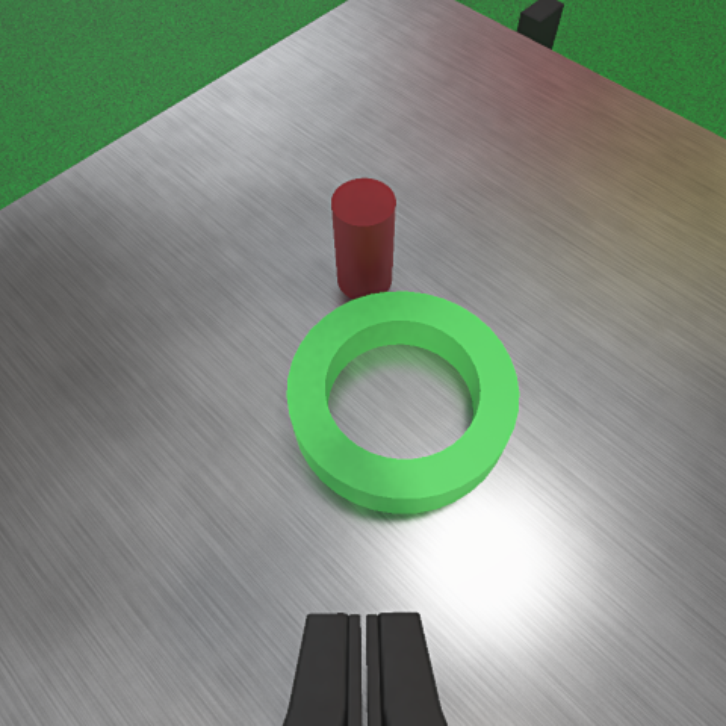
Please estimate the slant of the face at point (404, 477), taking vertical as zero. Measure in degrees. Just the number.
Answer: 90
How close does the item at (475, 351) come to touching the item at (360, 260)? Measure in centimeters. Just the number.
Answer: 1.3
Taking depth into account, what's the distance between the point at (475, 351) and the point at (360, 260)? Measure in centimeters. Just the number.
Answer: 7.6
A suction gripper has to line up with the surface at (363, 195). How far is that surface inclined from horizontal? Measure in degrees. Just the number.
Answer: 0
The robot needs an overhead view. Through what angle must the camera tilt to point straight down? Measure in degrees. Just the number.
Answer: 29
